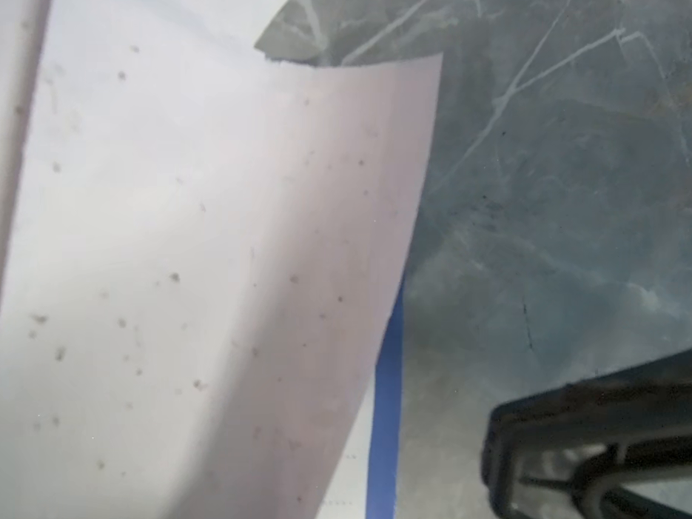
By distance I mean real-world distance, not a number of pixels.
The distance from pixel (448, 412) to pixel (220, 175) is 3.2 in.
The camera depth at pixel (220, 175) is 3.8 in.
Seen from the camera, pixel (653, 30) lies further off than pixel (37, 228) by about 6.6 in.
The letter paper located at (188, 309) lies at roughly 3.5 in from the camera.
